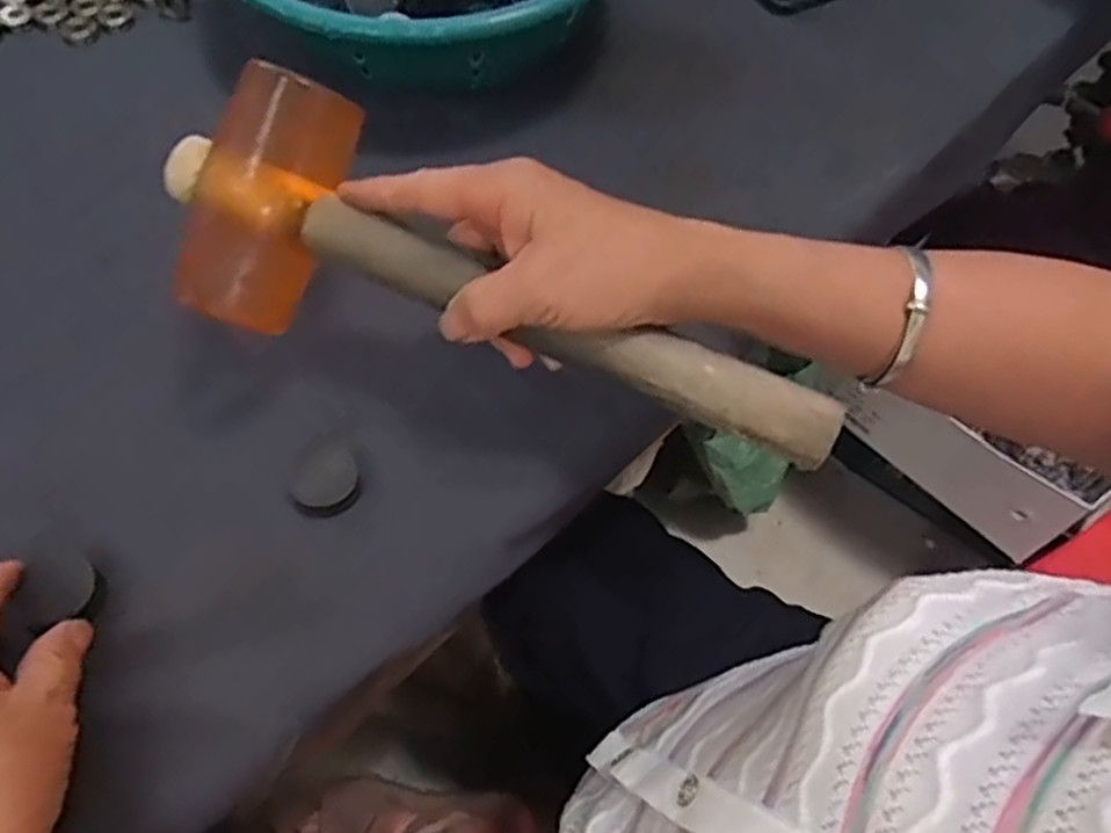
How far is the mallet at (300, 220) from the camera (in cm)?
36.9
